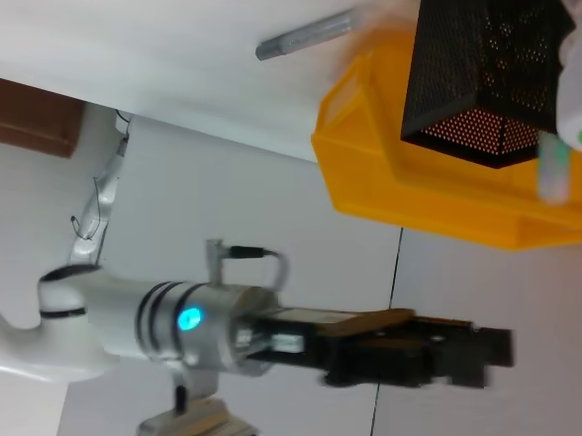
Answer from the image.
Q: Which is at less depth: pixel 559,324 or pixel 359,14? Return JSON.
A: {"value": "pixel 359,14"}
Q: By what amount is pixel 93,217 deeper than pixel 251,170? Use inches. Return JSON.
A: {"value_in": 56.3}
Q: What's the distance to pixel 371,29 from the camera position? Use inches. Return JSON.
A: {"value_in": 17.8}
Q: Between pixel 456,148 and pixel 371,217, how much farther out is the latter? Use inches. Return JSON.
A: {"value_in": 7.1}
